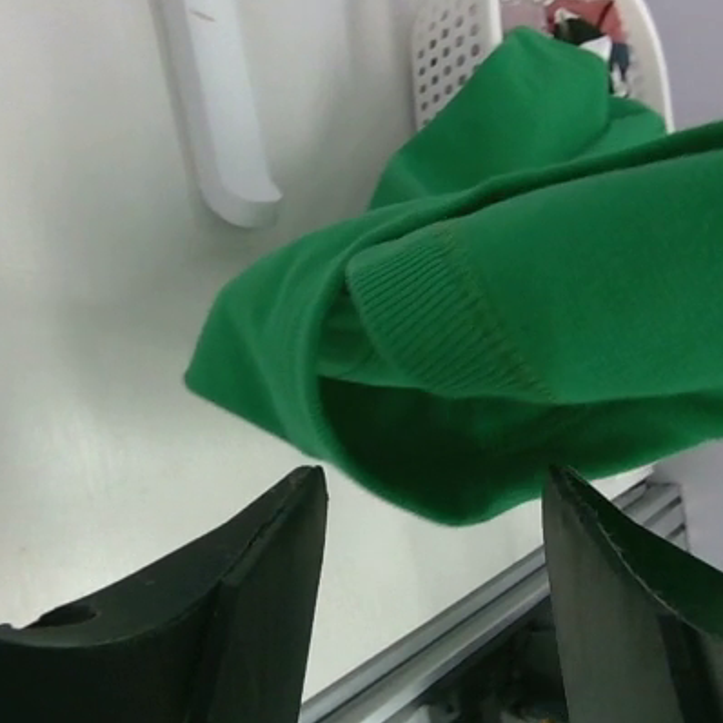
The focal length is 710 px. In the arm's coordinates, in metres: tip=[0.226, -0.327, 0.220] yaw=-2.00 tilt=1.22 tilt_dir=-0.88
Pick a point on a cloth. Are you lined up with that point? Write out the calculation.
Cloth: pixel (596, 293)
Where the gripper would land if lowered straight down: (391, 485)
Error right in the image ≈ -0.011 m, ignoring height (the point only appears right of the landing spot because of the viewpoint)
Error up in the image ≈ 0.030 m
Image right, in the arm's axes = (cos(yaw), sin(yaw)) = (cos(-2.00), sin(-2.00)) = (-0.416, -0.909)
Image up, in the arm's axes = (-sin(yaw), cos(yaw)) = (0.909, -0.416)
Move = error right × image right + error up × image up = -0.011 × (-0.416, -0.909) + 0.030 × (0.909, -0.416) = (0.032, -0.002) m
Goal = tip + move = (0.226, -0.327) + (0.032, -0.002) = (0.258, -0.329) m
Length of the move = √(0.032² + (-0.002)²) = 0.032 m
Lined up (within 0.02 m)? 0.032 ≥ 0.02, so no
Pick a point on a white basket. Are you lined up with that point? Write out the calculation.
White basket: pixel (460, 19)
Where the gripper would land if lowered straight down: (391, 485)
Error right in the image ≈ 0.181 m
Error up in the image ≈ 0.269 m
Image right, in the arm's axes = (cos(yaw), sin(yaw)) = (cos(-2.00), sin(-2.00)) = (-0.416, -0.909)
Image up, in the arm's axes = (-sin(yaw), cos(yaw)) = (0.909, -0.416)
Move = error right × image right + error up × image up = 0.181 × (-0.416, -0.909) + 0.269 × (0.909, -0.416) = (0.169, -0.276) m
Goal = tip + move = (0.226, -0.327) + (0.169, -0.276) = (0.395, -0.603) m
Length of the move = √(0.169² + (-0.276)²) = 0.324 m
Lined up (within 0.02 m)? 0.324 ≥ 0.02, so no
